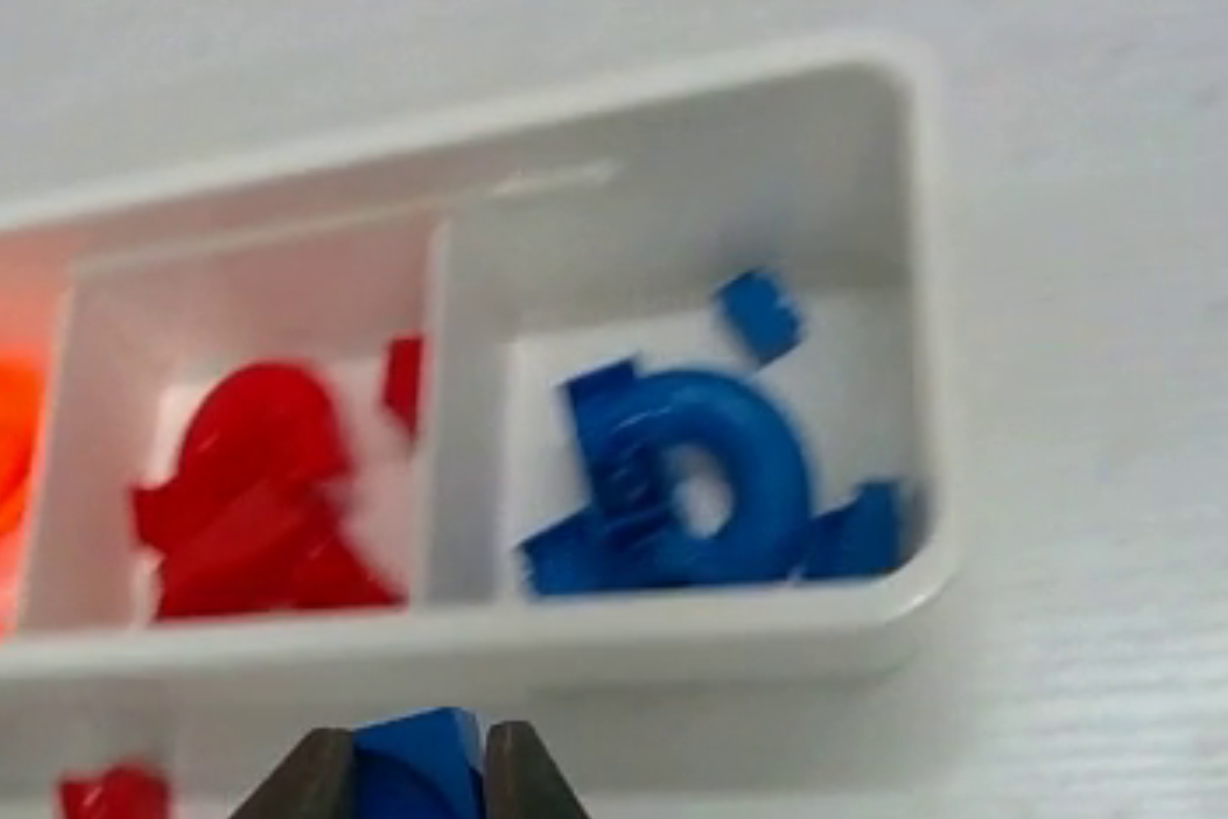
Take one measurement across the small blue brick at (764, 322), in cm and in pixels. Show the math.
Physical span ≈ 1.8 cm
Opposite edges: (735, 277), (785, 353)
Span in the image = sqrt((785 - 735)^2 + (353 - 277)^2) = 91 px
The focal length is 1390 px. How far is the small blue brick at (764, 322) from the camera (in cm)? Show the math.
Depth = focal length * physical span / span in the image = 1390 * 1.8 / 91 = 27.5 cm
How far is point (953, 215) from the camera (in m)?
0.268
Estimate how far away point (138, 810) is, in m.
0.280
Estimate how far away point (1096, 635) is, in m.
0.235
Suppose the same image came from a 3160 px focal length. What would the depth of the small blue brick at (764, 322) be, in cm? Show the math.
Depth = focal length * physical span / span in the image = 3160 * 1.8 / 91 = 62.5 cm
